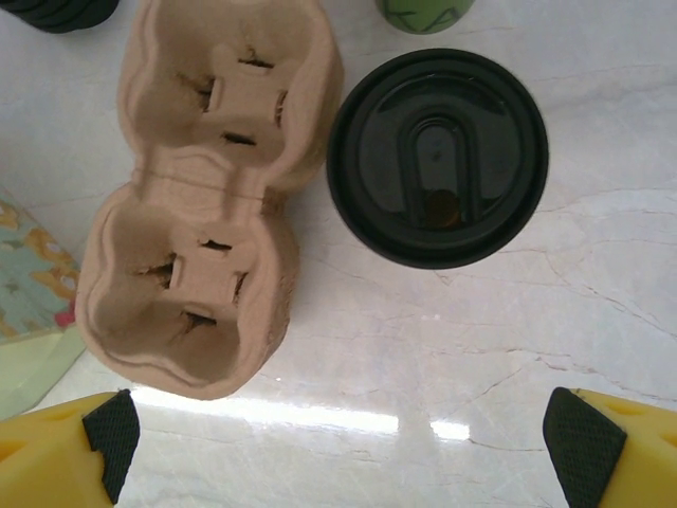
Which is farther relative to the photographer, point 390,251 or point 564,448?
point 390,251

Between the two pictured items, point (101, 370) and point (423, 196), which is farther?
point (101, 370)

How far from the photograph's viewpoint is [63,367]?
31.5 centimetres

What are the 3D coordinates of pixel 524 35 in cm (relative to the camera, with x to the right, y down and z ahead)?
(12.2, -14.1, 26.4)

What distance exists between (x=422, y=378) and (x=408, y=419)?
0.100 feet

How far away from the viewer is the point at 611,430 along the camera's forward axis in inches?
2.79

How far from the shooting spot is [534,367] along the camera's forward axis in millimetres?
272

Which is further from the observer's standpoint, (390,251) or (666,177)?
(666,177)

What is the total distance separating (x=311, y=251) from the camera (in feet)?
0.945

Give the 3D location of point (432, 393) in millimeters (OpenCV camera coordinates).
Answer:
(67, 93, 281)

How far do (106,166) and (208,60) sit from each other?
0.416 ft

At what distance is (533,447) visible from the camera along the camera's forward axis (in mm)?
274

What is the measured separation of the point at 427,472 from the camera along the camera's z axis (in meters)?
0.284

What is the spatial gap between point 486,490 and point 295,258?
0.676 feet

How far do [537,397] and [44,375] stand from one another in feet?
1.165

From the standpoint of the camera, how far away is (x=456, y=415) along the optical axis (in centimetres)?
28.0

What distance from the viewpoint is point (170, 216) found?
23.3cm

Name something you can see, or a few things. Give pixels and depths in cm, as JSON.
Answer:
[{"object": "carrier", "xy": [206, 202], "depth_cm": 20.5}, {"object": "lid", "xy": [436, 158], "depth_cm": 16.0}]
